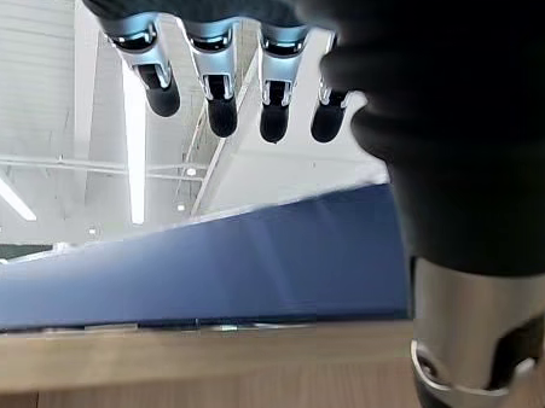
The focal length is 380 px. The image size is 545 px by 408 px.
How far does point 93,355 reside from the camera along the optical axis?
0.382 feet

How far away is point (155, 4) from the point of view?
0.084 metres

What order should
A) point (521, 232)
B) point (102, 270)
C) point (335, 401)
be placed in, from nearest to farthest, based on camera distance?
1. point (521, 232)
2. point (102, 270)
3. point (335, 401)

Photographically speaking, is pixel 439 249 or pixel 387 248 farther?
pixel 387 248

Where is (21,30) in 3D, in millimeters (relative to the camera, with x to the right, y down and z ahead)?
(-1250, -862, 1853)

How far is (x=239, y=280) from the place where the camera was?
11.8 centimetres

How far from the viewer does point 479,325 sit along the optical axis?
0.071 metres

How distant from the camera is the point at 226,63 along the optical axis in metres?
0.151

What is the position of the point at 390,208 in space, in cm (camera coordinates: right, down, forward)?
(3.7, 0.1, 12.1)

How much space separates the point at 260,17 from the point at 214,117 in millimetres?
77

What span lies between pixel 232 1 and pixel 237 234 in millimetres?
70

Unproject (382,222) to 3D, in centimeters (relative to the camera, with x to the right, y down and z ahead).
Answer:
(3.4, 0.6, 12.0)

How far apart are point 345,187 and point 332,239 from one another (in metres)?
0.019

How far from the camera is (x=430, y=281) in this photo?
73 millimetres

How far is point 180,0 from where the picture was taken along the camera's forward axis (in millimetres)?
82

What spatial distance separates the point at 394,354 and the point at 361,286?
0.159ft

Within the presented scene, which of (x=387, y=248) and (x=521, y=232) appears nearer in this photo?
(x=521, y=232)

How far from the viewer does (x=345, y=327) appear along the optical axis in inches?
5.37

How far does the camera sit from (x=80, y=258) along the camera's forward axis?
0.520 feet

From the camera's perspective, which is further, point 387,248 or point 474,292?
point 387,248

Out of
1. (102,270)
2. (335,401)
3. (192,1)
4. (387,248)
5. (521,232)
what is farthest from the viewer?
(335,401)

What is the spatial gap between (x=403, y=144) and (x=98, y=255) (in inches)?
5.30

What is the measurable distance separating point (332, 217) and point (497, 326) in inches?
2.46
